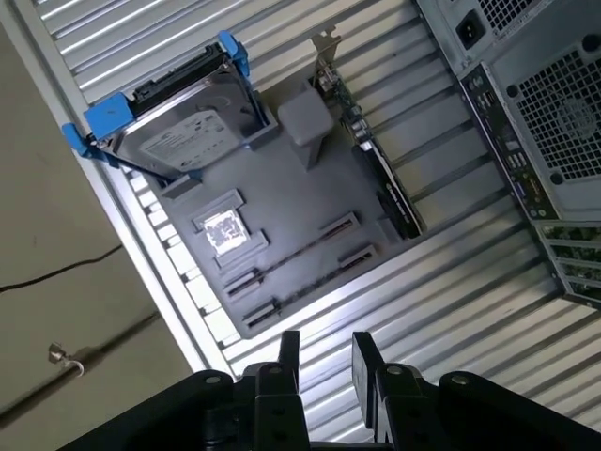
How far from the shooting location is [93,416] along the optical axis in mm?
1202

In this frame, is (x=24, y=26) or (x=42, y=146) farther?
(x=42, y=146)

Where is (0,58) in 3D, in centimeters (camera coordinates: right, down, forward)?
(-94.1, -53.4, 115.1)

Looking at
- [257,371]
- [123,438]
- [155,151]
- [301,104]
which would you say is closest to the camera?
[123,438]

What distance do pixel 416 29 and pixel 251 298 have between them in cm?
31.9

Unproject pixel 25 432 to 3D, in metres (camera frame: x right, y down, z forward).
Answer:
(-0.903, 0.666, 1.205)

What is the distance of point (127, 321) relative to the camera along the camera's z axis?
1.178m

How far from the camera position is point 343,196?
369 millimetres

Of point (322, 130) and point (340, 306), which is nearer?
point (322, 130)

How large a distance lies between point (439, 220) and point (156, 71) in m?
0.326

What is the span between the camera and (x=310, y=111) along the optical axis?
0.233 m

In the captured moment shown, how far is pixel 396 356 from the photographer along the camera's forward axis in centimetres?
38.2

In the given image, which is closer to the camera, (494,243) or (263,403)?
(263,403)

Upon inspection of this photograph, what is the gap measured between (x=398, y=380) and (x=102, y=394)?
1.374 meters

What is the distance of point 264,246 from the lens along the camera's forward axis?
1.186 ft

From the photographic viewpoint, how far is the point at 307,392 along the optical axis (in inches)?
15.12

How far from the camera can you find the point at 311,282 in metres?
0.371

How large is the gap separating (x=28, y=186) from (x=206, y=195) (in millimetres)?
1101

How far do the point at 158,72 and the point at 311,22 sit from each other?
164mm

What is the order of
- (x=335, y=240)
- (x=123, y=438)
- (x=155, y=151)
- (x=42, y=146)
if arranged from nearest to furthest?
(x=123, y=438) → (x=155, y=151) → (x=335, y=240) → (x=42, y=146)

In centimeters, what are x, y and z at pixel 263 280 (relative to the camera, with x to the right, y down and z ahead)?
(-3.8, 5.1, 37.1)

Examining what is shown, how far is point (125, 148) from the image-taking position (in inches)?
9.51

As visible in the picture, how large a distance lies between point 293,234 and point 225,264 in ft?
0.238
